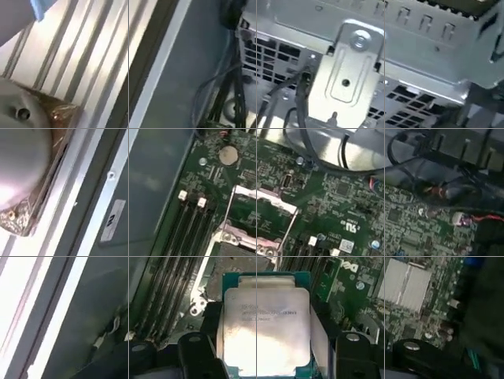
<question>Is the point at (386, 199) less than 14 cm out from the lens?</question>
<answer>no</answer>
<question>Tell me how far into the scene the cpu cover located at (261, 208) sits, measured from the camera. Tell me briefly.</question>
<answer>Approximately 32.2 cm.</answer>
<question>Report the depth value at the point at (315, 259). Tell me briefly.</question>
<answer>The point at (315, 259) sits about 31.1 cm away.</answer>
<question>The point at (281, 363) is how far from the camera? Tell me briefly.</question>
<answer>14.1 cm from the camera.</answer>
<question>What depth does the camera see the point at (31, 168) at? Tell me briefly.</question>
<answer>It's 32.5 cm away.</answer>
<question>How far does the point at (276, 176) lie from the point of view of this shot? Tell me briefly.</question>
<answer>32.4 cm.</answer>
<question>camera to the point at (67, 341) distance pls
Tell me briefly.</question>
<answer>It's 21.6 cm away.</answer>
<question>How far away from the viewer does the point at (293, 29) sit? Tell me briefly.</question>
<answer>Close to 25.3 cm.</answer>
